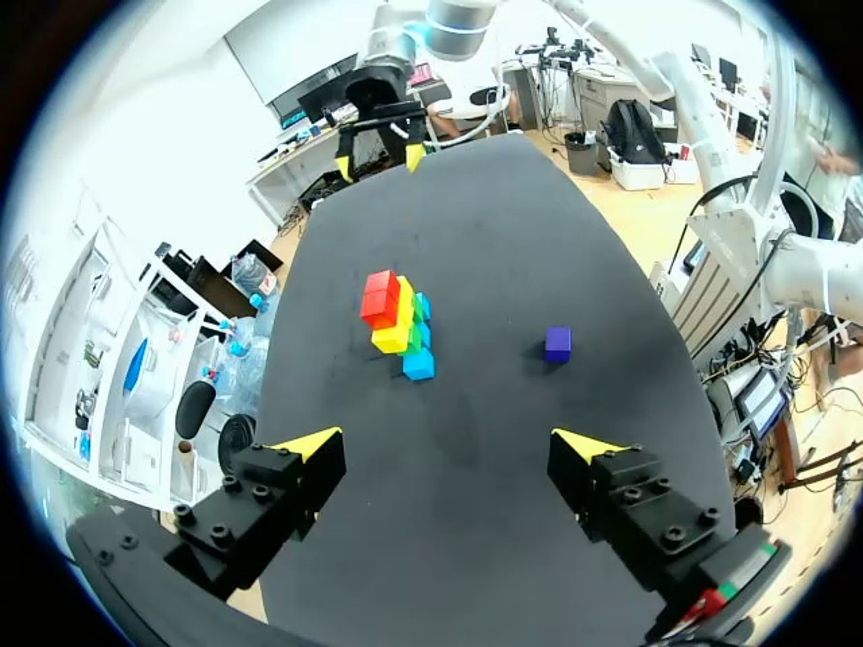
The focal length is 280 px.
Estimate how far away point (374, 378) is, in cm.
39.2
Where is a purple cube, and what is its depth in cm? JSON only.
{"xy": [560, 344], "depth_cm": 30.3}
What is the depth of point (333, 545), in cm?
27.4
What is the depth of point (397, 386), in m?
0.375
